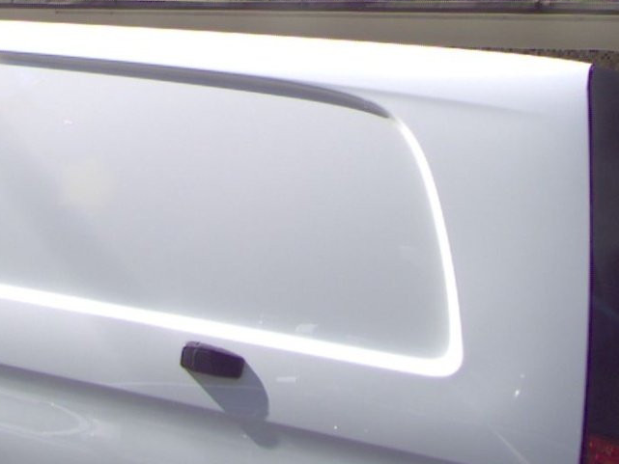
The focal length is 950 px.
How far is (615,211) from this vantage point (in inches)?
62.4

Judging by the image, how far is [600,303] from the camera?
157cm

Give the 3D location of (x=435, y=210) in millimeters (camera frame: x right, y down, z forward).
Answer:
(213, -37, 1701)

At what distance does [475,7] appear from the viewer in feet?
21.8

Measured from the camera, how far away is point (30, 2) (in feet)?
27.1

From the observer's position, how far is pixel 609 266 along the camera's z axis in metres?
1.54

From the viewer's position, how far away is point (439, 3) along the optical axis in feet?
22.3

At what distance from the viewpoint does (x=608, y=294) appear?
156cm

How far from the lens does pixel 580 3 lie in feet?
21.1

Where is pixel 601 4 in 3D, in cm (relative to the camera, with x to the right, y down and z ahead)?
(184, -142, 634)

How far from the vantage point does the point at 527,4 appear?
649 centimetres
